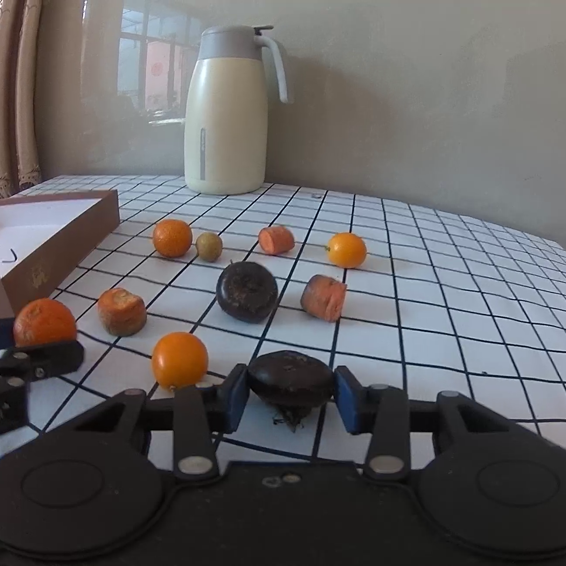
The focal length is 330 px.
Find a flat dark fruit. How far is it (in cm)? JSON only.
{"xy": [290, 381], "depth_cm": 12.7}
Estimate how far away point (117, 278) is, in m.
0.259
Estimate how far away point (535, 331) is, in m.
0.234
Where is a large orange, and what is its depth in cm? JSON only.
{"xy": [45, 320], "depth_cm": 14.5}
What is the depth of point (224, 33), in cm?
34.2
